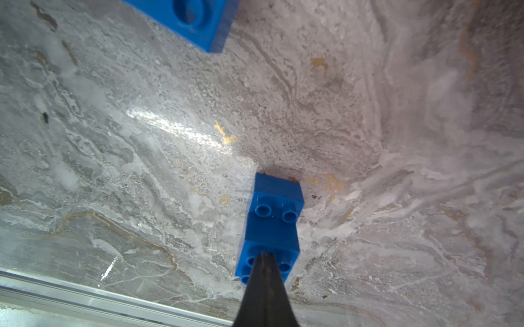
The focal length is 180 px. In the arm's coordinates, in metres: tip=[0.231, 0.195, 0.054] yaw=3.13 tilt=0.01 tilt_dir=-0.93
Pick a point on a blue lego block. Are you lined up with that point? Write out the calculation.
Blue lego block: at (270, 235)
Spot straight below the gripper: (263, 254)
Offset right in the picture ≈ 0.004 m
Offset up in the picture ≈ 0.007 m
Picture right, in the arm's axes = (cos(yaw), sin(yaw)) = (cos(3.13), sin(3.13)) = (-1.000, 0.012)
Picture up, in the arm's axes = (-sin(yaw), cos(yaw)) = (-0.012, -1.000)
Move = offset right · picture right + offset up · picture up = 0.004 · (-1.000, 0.012) + 0.007 · (-0.012, -1.000) = (-0.004, -0.007) m
Goal = tip + move = (0.231, 0.195) + (-0.004, -0.007) = (0.227, 0.188) m
Distance to move = √((-0.004)² + (-0.007)²) = 0.008 m
Lined up (within 0.02 m)? 0.008 < 0.02, so yes
